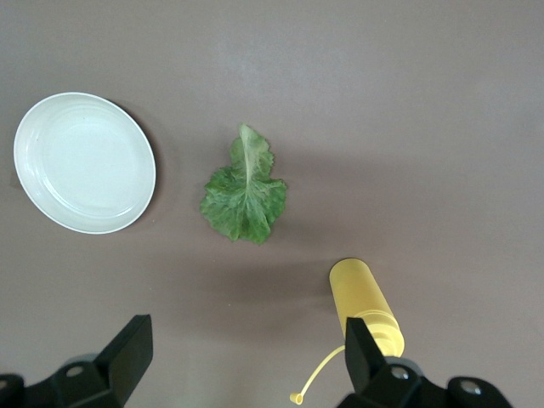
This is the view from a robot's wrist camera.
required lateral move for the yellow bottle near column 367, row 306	Right.
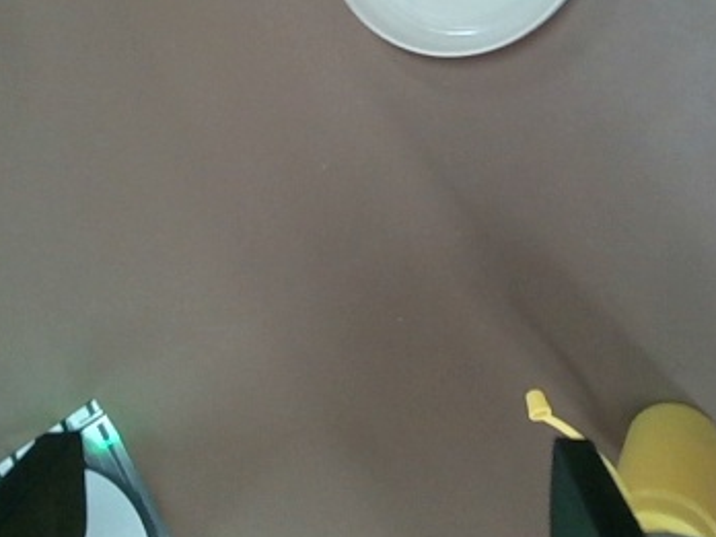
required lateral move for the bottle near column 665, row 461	Right.
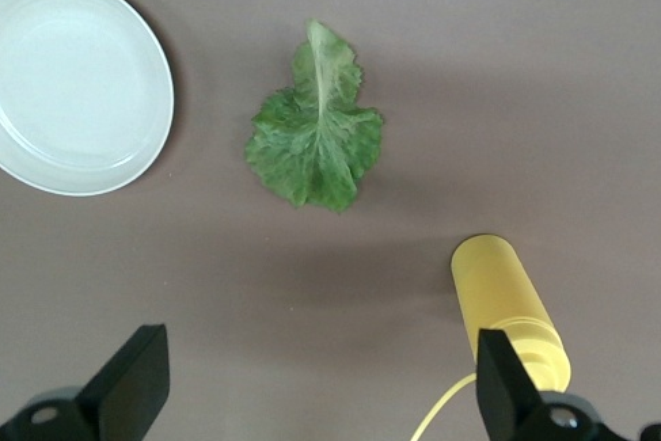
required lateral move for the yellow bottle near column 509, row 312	Right.
